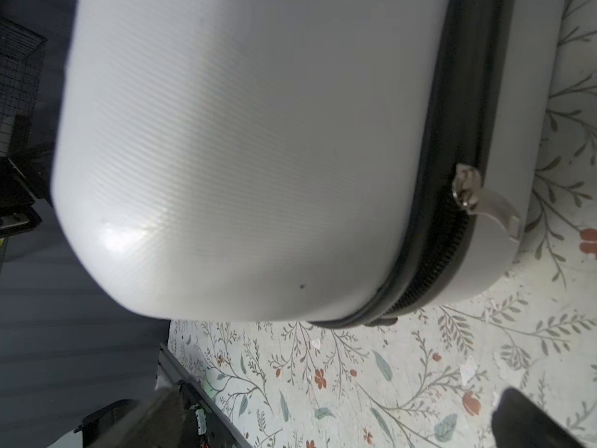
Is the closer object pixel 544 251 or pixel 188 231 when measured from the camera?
pixel 188 231

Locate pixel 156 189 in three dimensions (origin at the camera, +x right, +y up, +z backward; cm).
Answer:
(-3.1, 0.7, -7.8)

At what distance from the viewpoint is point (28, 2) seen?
663mm

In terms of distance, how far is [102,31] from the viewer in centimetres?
8.1

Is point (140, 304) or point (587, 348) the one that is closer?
point (140, 304)

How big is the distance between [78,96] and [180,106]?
0.034 metres

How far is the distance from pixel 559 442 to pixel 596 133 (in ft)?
0.530

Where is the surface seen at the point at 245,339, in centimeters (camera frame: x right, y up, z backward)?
(-6.8, -14.6, -45.0)

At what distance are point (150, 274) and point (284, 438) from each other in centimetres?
33.7

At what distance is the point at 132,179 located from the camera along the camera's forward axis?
80mm

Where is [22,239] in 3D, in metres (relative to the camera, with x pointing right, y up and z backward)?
(-0.501, -0.026, -0.664)

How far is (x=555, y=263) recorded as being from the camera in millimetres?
162

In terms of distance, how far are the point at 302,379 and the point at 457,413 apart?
17.5 cm

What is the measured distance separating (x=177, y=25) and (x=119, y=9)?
17 mm

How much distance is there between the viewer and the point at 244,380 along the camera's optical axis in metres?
0.439

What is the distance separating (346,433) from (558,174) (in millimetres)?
250

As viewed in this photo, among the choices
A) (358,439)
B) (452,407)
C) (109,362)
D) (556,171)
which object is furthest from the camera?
(109,362)

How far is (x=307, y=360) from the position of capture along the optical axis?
13.22 inches

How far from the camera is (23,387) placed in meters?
0.670

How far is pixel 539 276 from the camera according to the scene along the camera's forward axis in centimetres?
16.8

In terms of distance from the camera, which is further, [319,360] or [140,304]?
[319,360]

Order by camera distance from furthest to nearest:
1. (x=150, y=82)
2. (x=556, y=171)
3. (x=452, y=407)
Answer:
(x=452, y=407)
(x=556, y=171)
(x=150, y=82)

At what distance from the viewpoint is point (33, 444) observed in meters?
0.681
